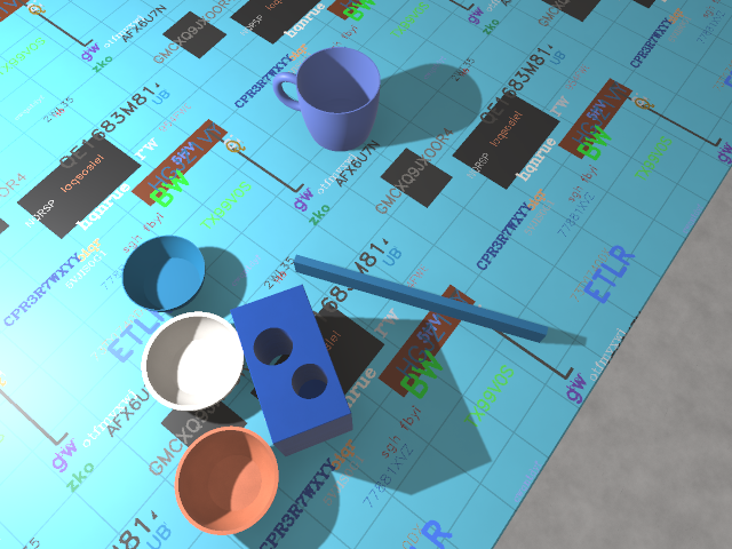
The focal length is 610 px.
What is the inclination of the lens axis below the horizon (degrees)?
Roughly 67 deg.
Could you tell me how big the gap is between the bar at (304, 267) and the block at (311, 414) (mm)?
Roughly 39 millimetres.
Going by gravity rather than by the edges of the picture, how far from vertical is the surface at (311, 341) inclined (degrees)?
Roughly 90 deg.
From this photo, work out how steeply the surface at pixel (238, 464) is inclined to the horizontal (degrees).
Roughly 0 deg.
